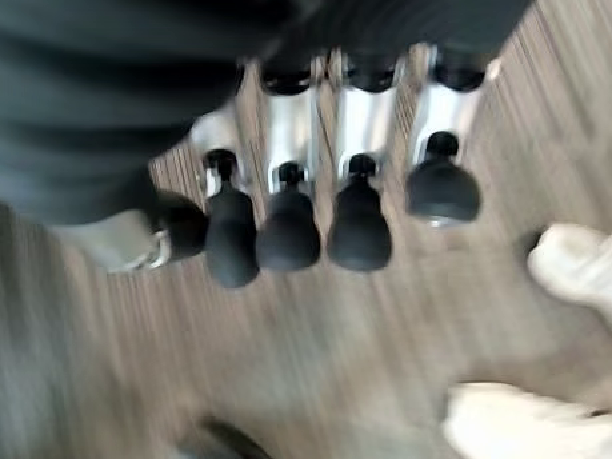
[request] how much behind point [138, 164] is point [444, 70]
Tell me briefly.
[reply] Seen from the camera, point [444, 70] lies further off than point [138, 164] by about 0.044 meters.
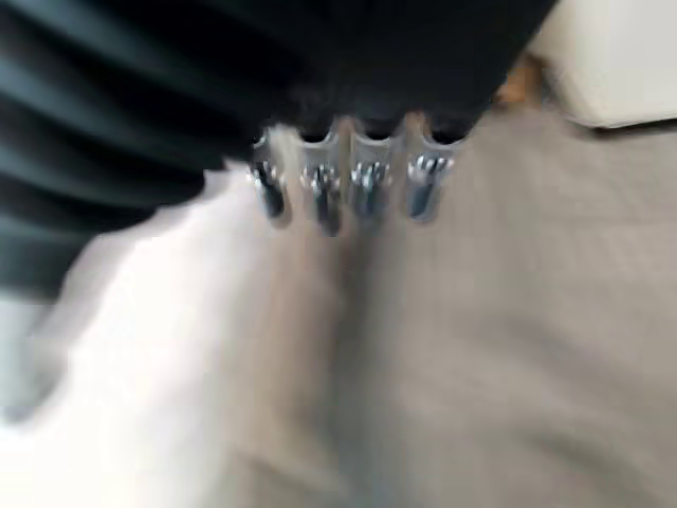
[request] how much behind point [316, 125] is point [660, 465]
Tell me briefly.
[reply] Seen from the camera, point [660, 465] lies further off than point [316, 125] by about 0.114 meters.
